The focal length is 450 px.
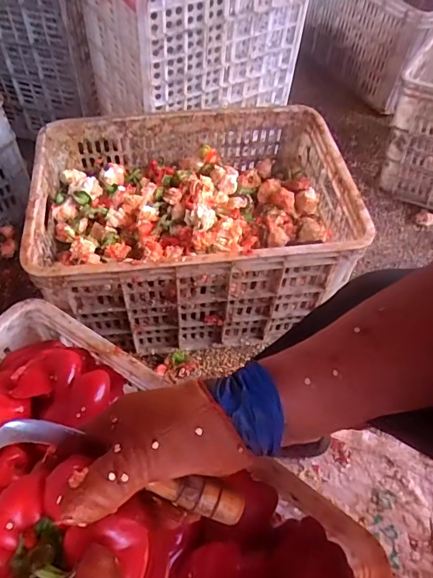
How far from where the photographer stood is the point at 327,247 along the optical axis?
2.163ft

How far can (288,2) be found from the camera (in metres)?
0.810

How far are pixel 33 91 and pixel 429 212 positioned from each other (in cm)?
97.9

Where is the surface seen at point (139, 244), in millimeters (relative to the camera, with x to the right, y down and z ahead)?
(-131, -75, 753)

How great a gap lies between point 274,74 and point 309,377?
798 mm

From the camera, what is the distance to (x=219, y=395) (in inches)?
11.73

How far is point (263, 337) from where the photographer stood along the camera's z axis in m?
0.882

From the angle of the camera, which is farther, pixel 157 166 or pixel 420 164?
pixel 420 164

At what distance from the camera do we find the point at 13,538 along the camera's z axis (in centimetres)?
27.4

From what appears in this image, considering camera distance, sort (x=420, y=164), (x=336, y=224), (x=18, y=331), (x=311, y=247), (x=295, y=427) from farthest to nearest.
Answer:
1. (x=420, y=164)
2. (x=336, y=224)
3. (x=311, y=247)
4. (x=18, y=331)
5. (x=295, y=427)

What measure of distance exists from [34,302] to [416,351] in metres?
0.454

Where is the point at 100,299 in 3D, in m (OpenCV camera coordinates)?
(-0.183, 0.017, 0.702)

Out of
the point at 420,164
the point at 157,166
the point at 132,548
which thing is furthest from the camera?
the point at 420,164

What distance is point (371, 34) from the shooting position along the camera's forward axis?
1.269 meters

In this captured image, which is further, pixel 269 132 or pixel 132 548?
pixel 269 132

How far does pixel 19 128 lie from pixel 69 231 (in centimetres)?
54.9

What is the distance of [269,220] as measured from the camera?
80.6 centimetres

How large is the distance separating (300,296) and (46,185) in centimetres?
47.1

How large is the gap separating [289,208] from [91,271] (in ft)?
1.268

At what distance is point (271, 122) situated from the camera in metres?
0.869

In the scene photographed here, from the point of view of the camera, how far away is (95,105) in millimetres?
1068

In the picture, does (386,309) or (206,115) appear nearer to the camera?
(386,309)

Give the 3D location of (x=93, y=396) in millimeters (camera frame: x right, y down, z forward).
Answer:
(-138, 121, 506)
